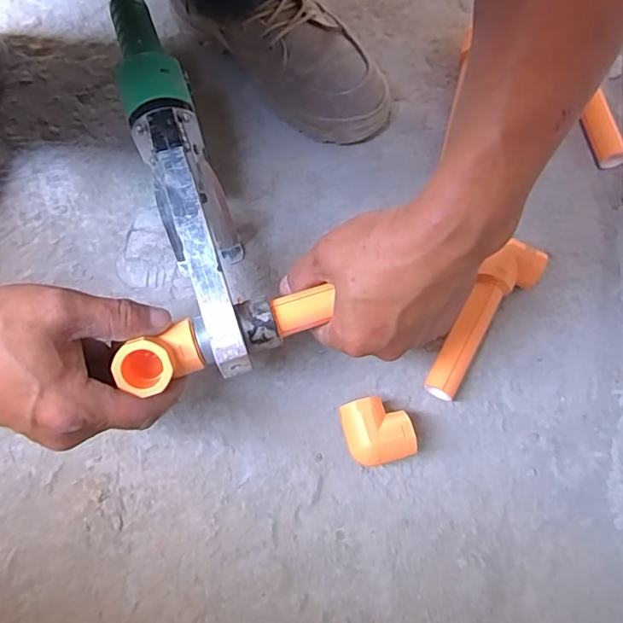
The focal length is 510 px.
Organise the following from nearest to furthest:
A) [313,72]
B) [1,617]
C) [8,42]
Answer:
[1,617]
[313,72]
[8,42]

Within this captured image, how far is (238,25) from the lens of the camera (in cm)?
47.8

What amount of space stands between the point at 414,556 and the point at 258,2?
0.49m

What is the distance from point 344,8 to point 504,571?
59.3 centimetres

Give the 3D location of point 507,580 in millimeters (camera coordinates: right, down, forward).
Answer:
(143, 197, 374)

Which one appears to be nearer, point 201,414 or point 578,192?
point 201,414

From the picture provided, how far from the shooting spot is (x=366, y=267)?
29.4cm

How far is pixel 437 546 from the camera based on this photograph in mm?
383

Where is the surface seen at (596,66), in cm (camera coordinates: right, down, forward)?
(14.4, -12.4, 25.8)

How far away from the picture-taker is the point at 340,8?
589 mm

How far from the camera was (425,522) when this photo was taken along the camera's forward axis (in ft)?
1.27

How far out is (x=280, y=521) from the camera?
1.272 feet

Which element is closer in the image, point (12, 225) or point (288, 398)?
point (288, 398)

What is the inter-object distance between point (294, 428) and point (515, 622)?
0.21m

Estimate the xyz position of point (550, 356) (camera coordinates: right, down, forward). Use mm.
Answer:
(204, 38, 437)

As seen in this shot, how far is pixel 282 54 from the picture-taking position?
1.567 ft

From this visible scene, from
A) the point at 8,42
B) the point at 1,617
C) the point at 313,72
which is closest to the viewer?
the point at 1,617

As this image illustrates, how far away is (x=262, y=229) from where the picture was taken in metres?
0.48

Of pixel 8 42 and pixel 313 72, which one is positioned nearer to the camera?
pixel 313 72

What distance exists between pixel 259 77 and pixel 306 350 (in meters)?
0.28

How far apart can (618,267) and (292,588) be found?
1.275 ft

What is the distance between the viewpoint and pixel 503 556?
38.0 cm

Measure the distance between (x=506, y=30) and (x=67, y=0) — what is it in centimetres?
54.7
